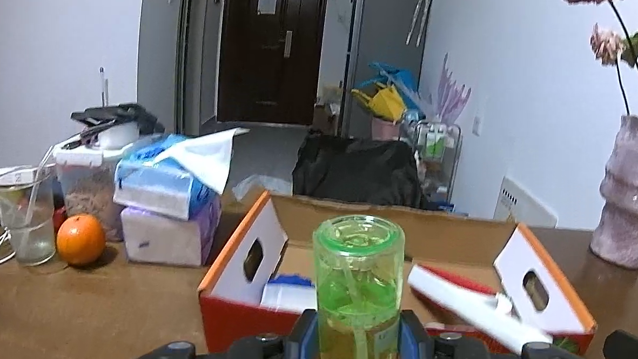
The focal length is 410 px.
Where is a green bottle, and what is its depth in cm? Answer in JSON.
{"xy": [357, 251], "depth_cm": 12.3}
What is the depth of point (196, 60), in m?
3.551
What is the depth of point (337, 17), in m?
4.197
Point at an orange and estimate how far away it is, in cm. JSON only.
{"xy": [81, 241], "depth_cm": 38.5}
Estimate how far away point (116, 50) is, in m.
2.125
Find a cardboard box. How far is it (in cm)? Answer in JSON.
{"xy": [270, 241], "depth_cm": 45.7}
